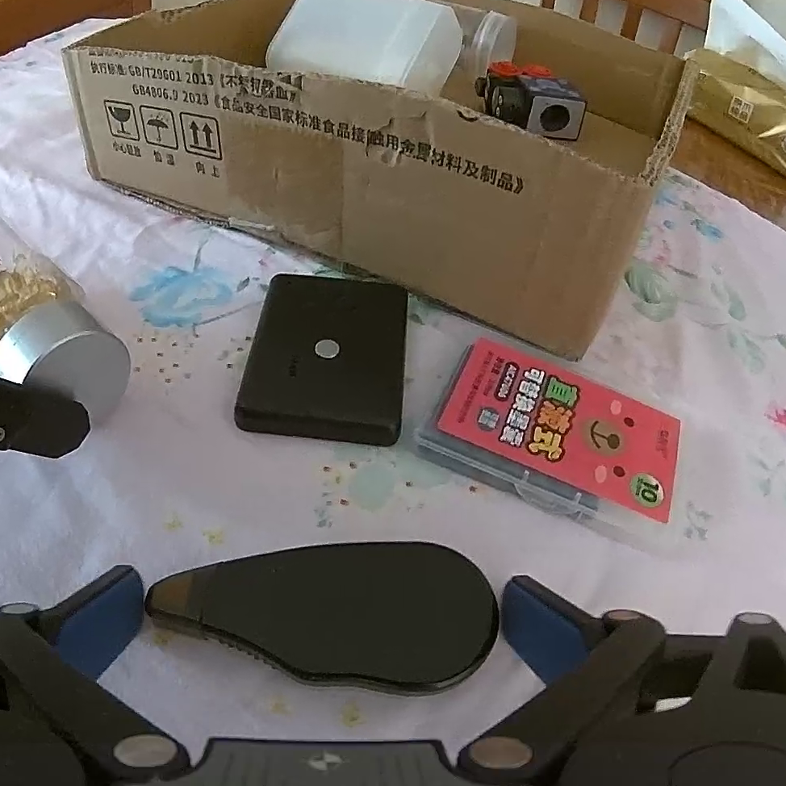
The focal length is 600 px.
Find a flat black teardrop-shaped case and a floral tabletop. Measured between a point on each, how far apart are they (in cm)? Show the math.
Flat black teardrop-shaped case: at (336, 626), depth ≈ 12.9 cm
Floral tabletop: at (748, 336), depth ≈ 21.9 cm
Offset in the image plane ≈ 20.8 cm
Depth offset = 21.9 − 12.9 = 9.0 cm
Distance = √(offset in the image plane² + depth offset²) = √(20.8² + 9.0²) = 22.7 cm
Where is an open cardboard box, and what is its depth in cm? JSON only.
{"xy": [368, 158], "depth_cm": 18.0}
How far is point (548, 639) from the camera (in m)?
0.111
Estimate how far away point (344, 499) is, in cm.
17.1
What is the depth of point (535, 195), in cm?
15.7
